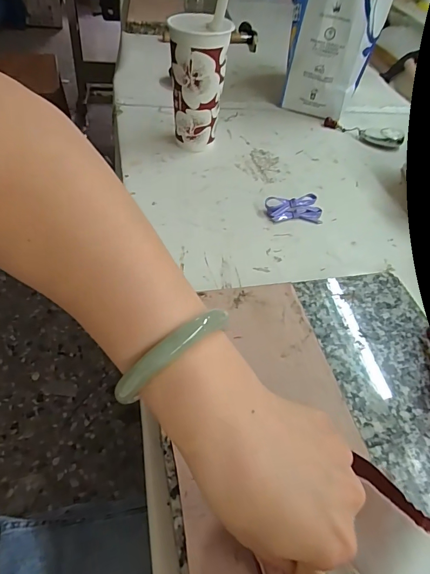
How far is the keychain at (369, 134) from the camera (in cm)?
69.8
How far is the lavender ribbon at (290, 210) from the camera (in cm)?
52.8
